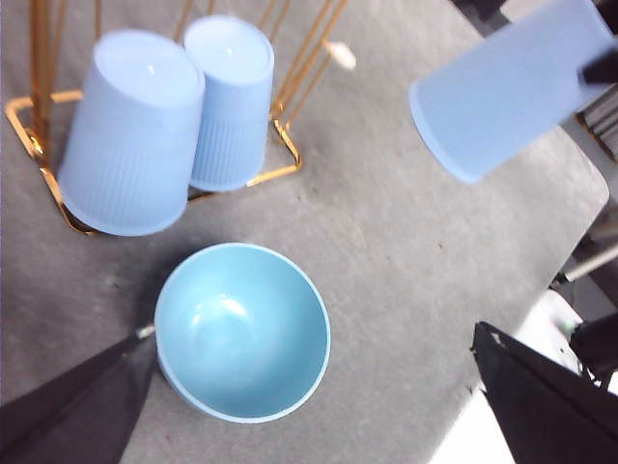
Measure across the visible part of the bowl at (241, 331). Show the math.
Real size ≈ 12.0 cm
Opposite edges: (242, 243), (242, 422)
Size in the image = 422 - 243 = 179 px
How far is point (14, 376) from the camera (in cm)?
26.4
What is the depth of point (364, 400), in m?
0.365
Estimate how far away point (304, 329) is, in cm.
33.0
